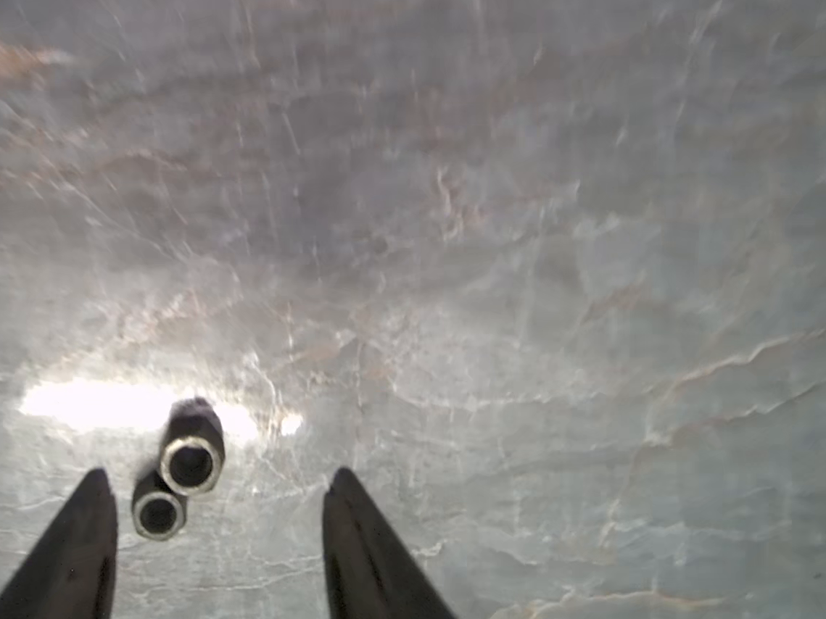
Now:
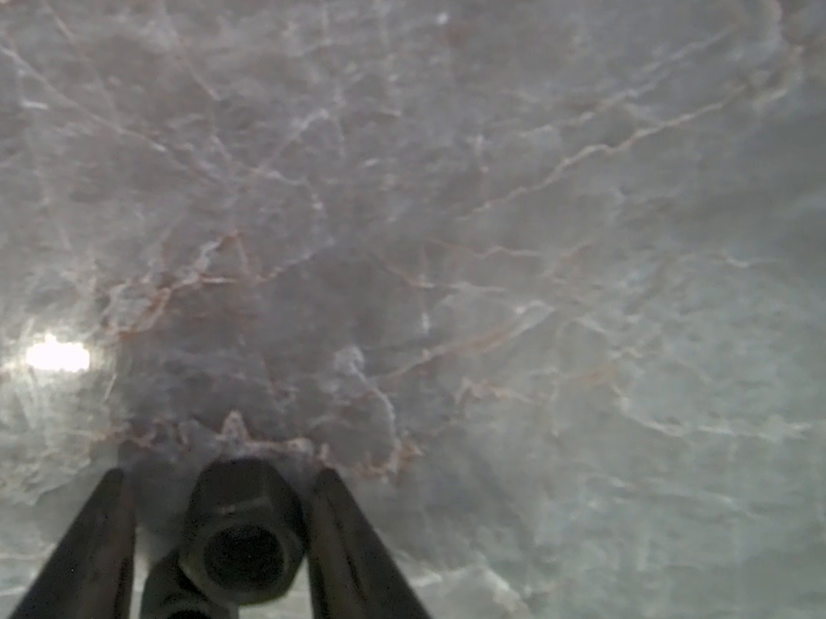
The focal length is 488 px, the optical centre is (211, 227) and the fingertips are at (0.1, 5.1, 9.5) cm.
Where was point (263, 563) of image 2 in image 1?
[202, 470]
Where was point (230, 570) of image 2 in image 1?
[183, 474]
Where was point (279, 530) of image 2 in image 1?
[212, 451]
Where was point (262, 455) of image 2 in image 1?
[203, 414]
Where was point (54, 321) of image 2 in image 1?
[93, 335]
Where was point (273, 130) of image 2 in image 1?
[214, 240]
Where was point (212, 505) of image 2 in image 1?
[175, 435]
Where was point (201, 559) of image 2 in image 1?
[168, 466]
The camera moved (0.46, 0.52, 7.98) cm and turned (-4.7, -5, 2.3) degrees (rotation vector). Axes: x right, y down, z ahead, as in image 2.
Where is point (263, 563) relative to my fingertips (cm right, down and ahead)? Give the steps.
In image 1: (202, 470)
Lens distortion: small
With the camera's turn undone = (202, 470) rotated by (4.7, 5, -2.3) degrees = (253, 422)
Parallax in y = 422 - 563 = -141 px
Pixels from centre = 422 - 227 = 195 px
Depth = (focal length × move down - pixels from centre × move ahead) / parallax = (488 × 0.52 - 195 × 7.98) / (-141) = (253.76 - 1556.1) / (-141) = -1302.34 / (-141) = 9.2 cm
Right of the camera ≈ 1.0 cm
Down from the camera ≈ 5.9 cm
From the fingertips = (right, down, depth) - fingertips = (1.0, 5.9, 9.2) - (0.1, 5.1, 9.5) = (0.9, 0.8, -0.3) cm
If I closed now, would that point be between the fingertips? yes
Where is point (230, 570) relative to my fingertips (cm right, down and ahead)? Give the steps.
In image 1: (183, 474)
Lens distortion: small
With the camera's turn undone = (183, 474) rotated by (4.7, 5, -2.3) degrees = (235, 426)
Parallax in y = 426 - 570 = -144 px
Pixels from centre = 426 - 227 = 199 px
Depth = (focal length × move down - pixels from centre × move ahead) / parallax = (488 × 0.52 - 199 × 7.98) / (-144) = (253.76 - 1588.02) / (-144) = -1334.26 / (-144) = 9.3 cm
Right of the camera ≈ 0.4 cm
Down from the camera ≈ 6.1 cm
From the fingertips = (right, down, depth) - fingertips = (0.4, 6.1, 9.3) - (0.1, 5.1, 9.5) = (0.3, 1.0, -0.2) cm
If I closed now, would that point be between the fingertips? yes
